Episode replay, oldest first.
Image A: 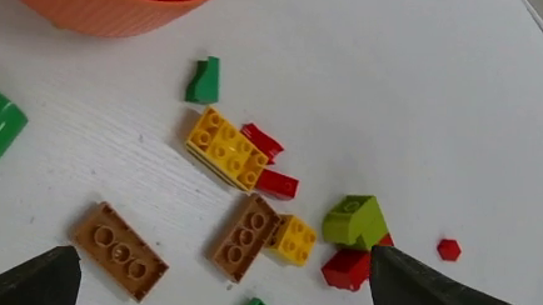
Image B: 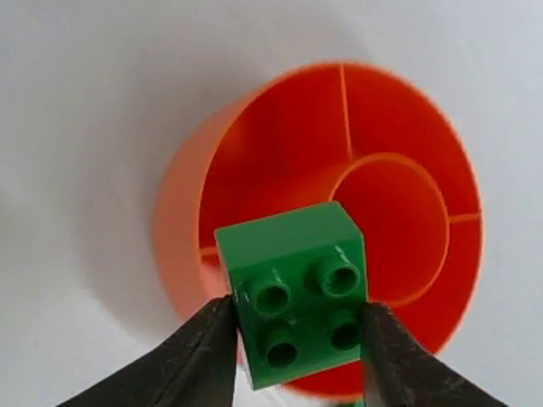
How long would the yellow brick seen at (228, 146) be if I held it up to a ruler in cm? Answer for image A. 6.1 cm.
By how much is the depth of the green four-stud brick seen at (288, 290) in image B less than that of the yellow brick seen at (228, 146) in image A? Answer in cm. 21.1 cm.
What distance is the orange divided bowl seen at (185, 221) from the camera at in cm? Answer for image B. 25.2 cm.
